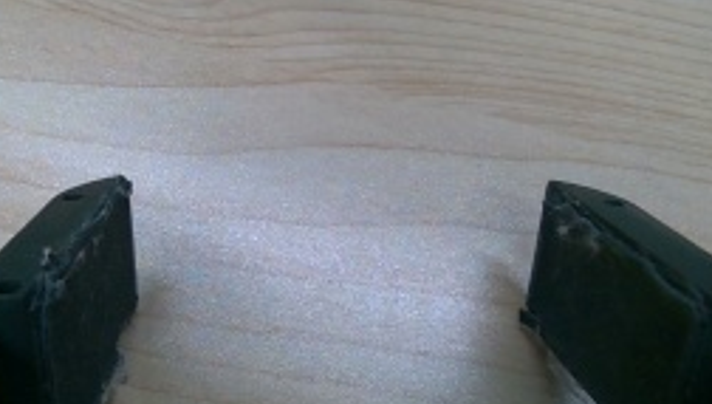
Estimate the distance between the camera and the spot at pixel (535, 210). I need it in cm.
Looks like 11.9 cm.

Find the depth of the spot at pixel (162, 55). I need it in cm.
Estimated at 12.6 cm.

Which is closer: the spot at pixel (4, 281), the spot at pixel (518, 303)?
That's the spot at pixel (4, 281).

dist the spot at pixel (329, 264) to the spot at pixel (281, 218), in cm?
Estimated: 1.2 cm.

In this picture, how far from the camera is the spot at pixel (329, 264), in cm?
Estimated at 10.9 cm.

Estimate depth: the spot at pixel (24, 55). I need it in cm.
It's roughly 12.3 cm from the lens.

